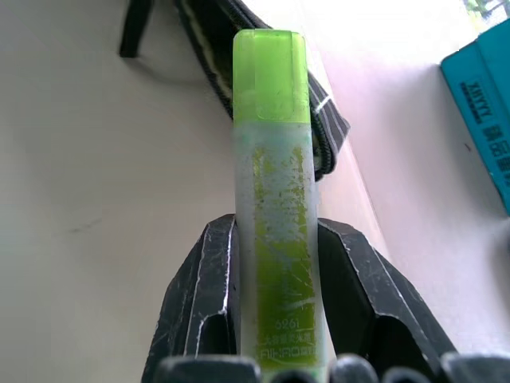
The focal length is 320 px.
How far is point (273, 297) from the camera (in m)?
0.08
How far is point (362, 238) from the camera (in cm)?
7.6
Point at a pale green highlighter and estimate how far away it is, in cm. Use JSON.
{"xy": [282, 310], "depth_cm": 8.3}
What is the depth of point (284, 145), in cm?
9.0
